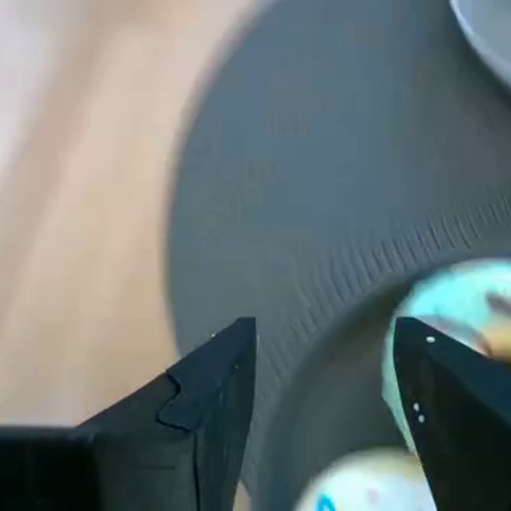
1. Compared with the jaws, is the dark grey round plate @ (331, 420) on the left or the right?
right
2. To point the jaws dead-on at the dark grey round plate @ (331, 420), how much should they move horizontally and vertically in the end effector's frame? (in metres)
right: 0.016m, then down: 0.077m
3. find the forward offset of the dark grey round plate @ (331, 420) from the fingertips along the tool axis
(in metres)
about 0.065m
